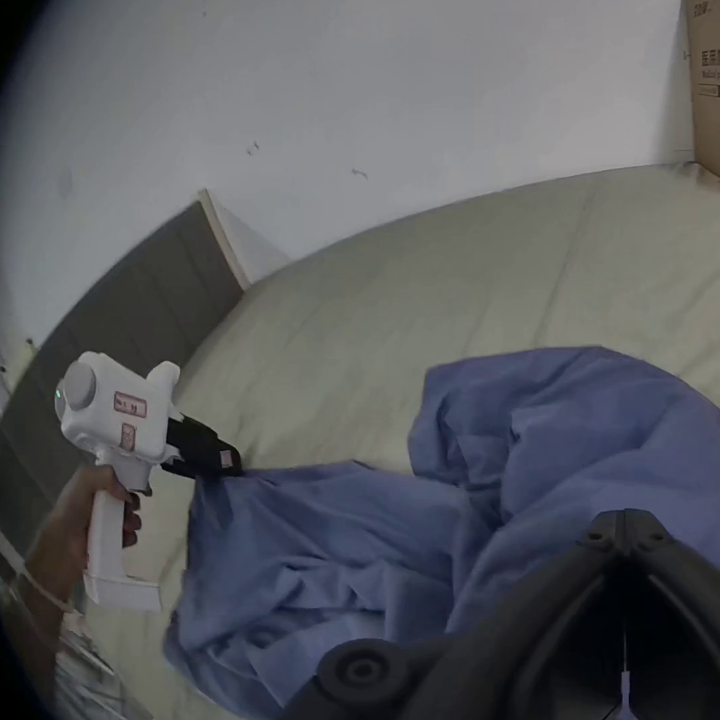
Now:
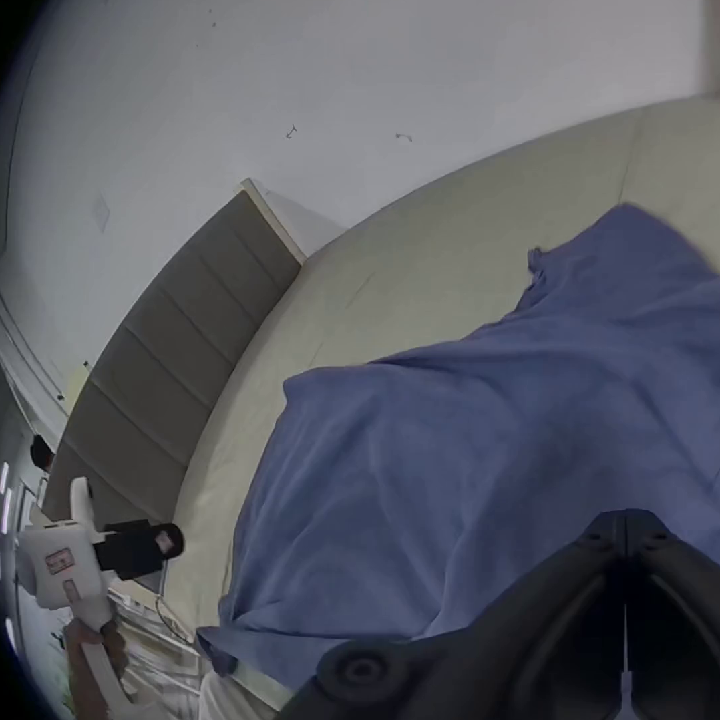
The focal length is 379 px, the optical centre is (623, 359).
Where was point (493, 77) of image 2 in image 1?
[456, 125]
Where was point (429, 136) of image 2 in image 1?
[385, 177]
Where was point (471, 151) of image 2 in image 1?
[424, 199]
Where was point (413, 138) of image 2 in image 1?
[369, 176]
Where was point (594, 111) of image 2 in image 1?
[550, 172]
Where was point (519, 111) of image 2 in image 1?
[477, 164]
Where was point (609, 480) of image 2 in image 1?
hidden
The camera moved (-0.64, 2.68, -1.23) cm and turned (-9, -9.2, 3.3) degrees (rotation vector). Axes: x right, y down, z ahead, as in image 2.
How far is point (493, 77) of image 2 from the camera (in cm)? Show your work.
Same point in image 1: (456, 125)
Lens distortion: too large to triangulate
Depth by eye ≈ 76.4 cm
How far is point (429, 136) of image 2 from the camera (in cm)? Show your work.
Same point in image 1: (385, 177)
Lens distortion: too large to triangulate
Depth by eye ≈ 84.4 cm
